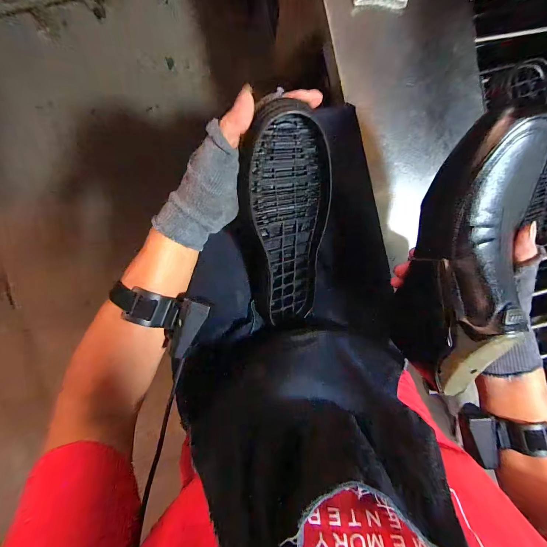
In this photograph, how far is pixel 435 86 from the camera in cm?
44.4

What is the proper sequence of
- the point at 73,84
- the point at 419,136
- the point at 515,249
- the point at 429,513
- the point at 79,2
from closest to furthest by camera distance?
the point at 429,513 → the point at 515,249 → the point at 419,136 → the point at 79,2 → the point at 73,84

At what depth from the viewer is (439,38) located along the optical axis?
0.439 m

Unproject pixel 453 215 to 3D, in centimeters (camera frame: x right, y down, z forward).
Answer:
(17.1, -5.5, 26.6)

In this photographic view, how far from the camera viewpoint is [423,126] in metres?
0.443

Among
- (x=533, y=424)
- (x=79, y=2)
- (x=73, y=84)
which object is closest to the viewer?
(x=533, y=424)

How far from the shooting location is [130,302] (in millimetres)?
292

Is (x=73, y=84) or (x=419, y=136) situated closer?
(x=419, y=136)

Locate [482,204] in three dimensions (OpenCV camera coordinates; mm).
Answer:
(191, -63, 255)

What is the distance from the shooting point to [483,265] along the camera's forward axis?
0.845ft

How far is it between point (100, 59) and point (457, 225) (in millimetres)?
1358

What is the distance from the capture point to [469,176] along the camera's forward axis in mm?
252

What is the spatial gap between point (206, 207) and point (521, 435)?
44.0 cm

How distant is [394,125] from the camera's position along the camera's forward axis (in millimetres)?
454

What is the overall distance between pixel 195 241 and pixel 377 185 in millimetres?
317

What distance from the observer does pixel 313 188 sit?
34.5 cm

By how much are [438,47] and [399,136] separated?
5.83 inches

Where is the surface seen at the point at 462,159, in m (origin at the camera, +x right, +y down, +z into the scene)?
(0.175, -0.106, 0.259)

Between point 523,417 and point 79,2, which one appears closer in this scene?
point 523,417

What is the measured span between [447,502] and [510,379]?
0.624 feet

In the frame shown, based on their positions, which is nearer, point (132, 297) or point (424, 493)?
point (424, 493)

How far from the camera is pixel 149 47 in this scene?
1052 mm

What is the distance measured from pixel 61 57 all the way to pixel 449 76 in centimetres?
128.7
